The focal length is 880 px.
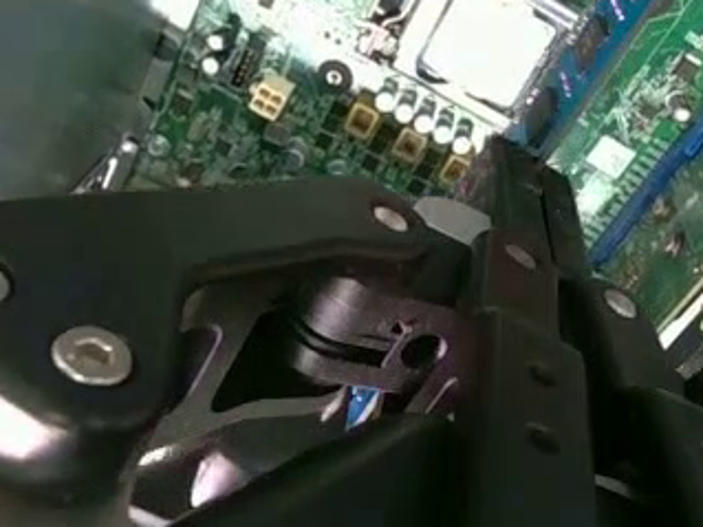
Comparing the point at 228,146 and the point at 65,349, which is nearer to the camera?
the point at 65,349

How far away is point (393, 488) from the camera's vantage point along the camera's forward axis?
8.0 cm

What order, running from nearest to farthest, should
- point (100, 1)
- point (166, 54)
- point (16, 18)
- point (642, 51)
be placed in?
1. point (16, 18)
2. point (100, 1)
3. point (642, 51)
4. point (166, 54)

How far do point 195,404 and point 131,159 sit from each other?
237mm

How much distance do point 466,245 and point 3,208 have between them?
0.216 ft

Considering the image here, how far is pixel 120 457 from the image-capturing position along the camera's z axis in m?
0.075

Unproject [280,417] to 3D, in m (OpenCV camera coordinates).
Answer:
(-0.009, 0.019, 0.113)

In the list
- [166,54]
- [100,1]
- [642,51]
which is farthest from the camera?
[166,54]

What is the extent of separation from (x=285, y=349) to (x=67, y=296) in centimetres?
3.8

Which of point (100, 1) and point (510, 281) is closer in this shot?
point (510, 281)

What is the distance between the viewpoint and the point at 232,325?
0.343 feet

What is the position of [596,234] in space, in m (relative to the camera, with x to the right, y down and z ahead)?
(0.089, -0.010, 0.310)

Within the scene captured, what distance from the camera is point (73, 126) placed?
10.23 inches

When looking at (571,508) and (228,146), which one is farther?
(228,146)

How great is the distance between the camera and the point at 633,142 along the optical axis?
288 millimetres

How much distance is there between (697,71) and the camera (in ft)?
0.889

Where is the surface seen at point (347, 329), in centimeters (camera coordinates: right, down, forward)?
(0.0, 0.9, 11.6)

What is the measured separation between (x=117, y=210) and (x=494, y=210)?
6.7 centimetres

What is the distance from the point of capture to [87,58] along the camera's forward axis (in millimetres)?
237

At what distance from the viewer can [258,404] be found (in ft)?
0.369

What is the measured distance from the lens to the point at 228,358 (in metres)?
0.107

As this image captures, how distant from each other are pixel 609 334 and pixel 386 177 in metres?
0.199

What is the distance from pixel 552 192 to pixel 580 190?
154 mm
